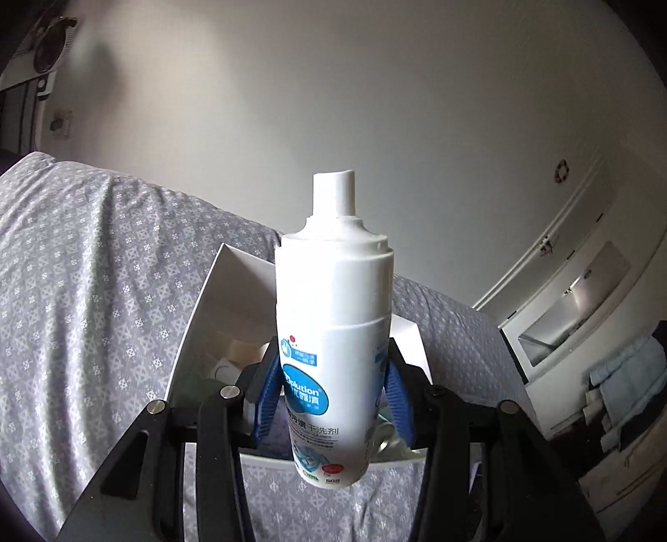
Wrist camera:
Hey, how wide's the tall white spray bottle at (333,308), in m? 0.043 metres
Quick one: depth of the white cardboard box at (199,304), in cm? 20.8 centimetres
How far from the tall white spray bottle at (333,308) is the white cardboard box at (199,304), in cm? 17.2 centimetres
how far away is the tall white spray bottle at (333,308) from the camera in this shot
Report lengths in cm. 8.3 centimetres
